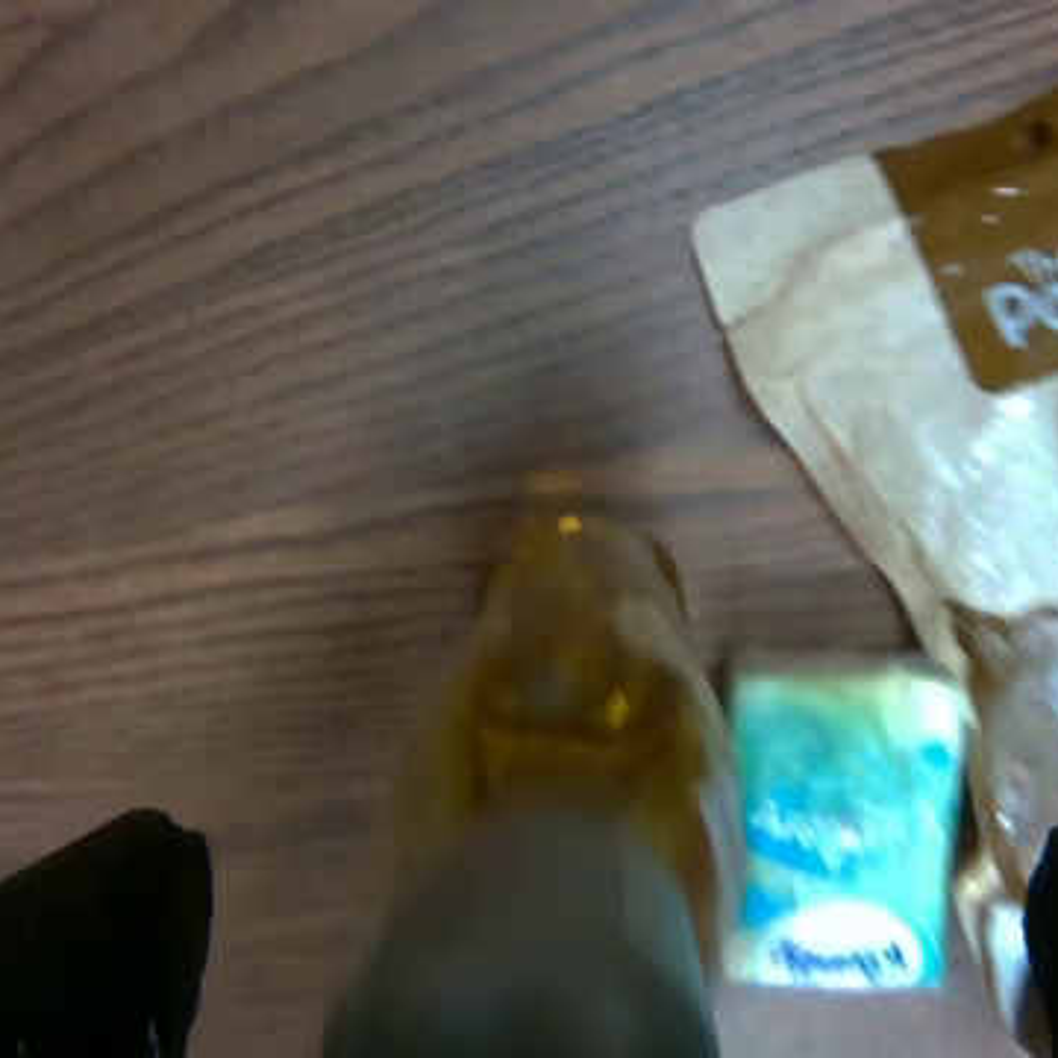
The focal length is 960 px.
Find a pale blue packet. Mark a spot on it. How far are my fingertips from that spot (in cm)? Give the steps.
Where the fingertips would meet: pixel (598, 868), depth: about 9.5 cm
Pale blue packet: pixel (850, 721), depth: about 20.3 cm
Ahead = object depth - fingertip depth = 20.3 - 9.5 = 10.8 cm
Right of the fingertips: about 5.3 cm
Down from the fingertips: about 0.7 cm
Total distance = sqrt(ahead^2 + right^2 + down^2) = sqrt(10.8^2 + 5.3^2 + 0.7^2) = 12.1 cm
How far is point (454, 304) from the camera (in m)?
0.222
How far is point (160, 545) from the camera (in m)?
0.229
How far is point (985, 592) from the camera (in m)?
0.197
